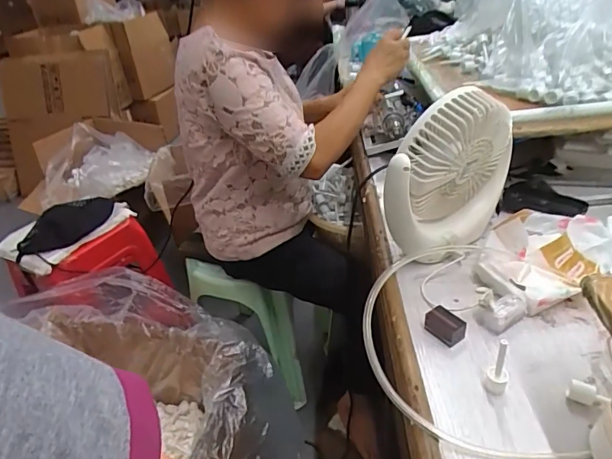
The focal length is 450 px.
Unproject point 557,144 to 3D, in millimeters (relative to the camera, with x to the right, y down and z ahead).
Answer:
(451, -153, 814)

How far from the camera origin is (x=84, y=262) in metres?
1.206

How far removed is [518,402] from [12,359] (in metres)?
0.418

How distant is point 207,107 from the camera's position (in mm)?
795

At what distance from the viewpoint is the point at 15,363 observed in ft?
0.686

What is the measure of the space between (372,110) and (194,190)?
416mm

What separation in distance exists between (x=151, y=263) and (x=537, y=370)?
1097mm

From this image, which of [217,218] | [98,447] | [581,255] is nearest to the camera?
[98,447]

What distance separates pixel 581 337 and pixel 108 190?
5.849 ft

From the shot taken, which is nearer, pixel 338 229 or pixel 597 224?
pixel 597 224

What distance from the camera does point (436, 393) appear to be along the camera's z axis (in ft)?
1.460

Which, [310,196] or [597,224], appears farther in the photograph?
[310,196]

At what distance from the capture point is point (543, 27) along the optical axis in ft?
2.499

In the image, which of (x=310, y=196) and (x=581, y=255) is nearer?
(x=581, y=255)

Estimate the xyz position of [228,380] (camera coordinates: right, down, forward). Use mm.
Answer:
(-131, 255, 768)

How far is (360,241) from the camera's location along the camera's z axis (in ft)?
3.262

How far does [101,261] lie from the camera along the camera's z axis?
1221mm

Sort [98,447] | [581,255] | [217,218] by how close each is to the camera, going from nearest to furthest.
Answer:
[98,447], [581,255], [217,218]

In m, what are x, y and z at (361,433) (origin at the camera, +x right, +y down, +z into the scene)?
(0.131, 0.483, 1.074)

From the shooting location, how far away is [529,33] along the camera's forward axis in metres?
0.768

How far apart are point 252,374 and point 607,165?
699 mm

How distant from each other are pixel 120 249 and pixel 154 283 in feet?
1.008

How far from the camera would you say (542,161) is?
77.7 cm
